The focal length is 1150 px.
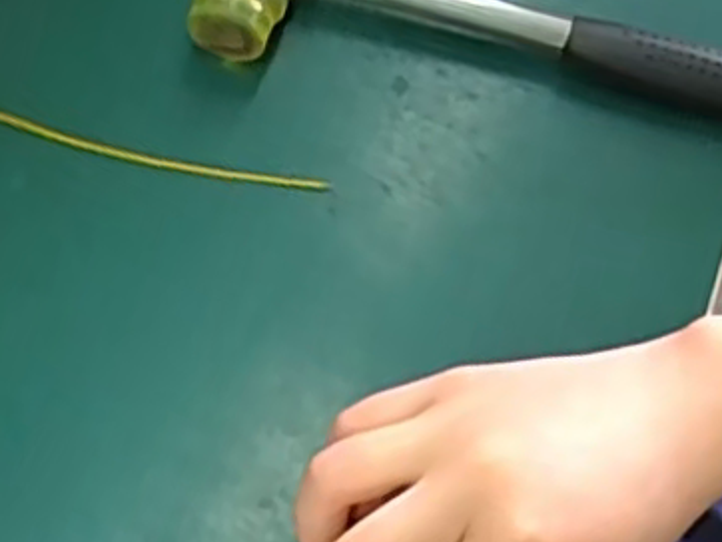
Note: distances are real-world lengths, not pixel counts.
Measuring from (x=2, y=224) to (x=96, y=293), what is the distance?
3.8cm

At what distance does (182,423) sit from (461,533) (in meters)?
0.099

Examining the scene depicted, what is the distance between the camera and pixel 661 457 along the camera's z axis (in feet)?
0.988

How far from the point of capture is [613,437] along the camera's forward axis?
304mm

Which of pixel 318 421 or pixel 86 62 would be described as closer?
pixel 318 421

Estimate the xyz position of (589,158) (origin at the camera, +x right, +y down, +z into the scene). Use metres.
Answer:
(0.076, -0.037, 0.384)

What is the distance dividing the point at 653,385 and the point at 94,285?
168mm

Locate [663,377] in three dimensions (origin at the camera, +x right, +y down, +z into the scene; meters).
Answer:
(0.084, 0.030, 0.322)

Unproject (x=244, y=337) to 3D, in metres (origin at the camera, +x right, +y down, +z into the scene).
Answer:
(-0.036, 0.021, 0.355)

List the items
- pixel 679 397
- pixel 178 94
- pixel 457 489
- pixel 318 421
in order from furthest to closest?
pixel 178 94 → pixel 318 421 → pixel 679 397 → pixel 457 489

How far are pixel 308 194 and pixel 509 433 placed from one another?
0.366 feet

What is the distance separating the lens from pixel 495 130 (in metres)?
0.383

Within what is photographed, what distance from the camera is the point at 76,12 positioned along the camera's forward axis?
1.313 ft

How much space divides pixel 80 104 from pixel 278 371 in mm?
111

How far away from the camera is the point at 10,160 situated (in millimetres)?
367

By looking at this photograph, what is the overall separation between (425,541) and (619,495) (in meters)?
0.051

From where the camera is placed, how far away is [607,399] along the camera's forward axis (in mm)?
316

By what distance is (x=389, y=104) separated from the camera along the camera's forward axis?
1.264ft

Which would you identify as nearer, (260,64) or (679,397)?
(679,397)

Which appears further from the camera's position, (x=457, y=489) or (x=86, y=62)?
(x=86, y=62)

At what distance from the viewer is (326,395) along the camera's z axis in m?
0.349

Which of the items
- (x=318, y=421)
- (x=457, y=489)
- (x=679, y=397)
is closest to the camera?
(x=457, y=489)

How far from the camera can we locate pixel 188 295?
357 mm
